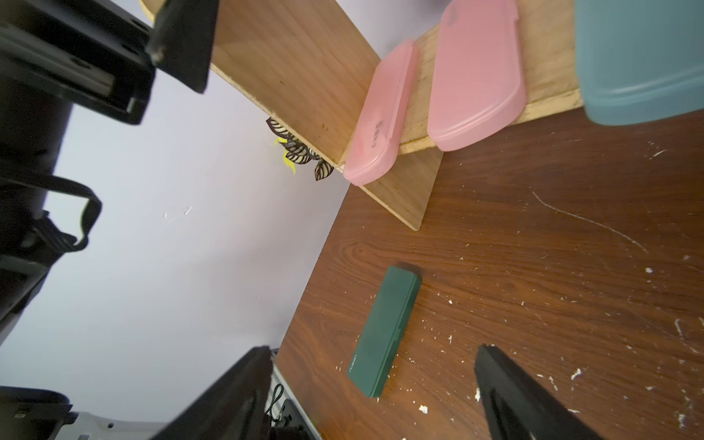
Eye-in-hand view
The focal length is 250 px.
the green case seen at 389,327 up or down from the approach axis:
down
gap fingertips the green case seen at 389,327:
342 mm
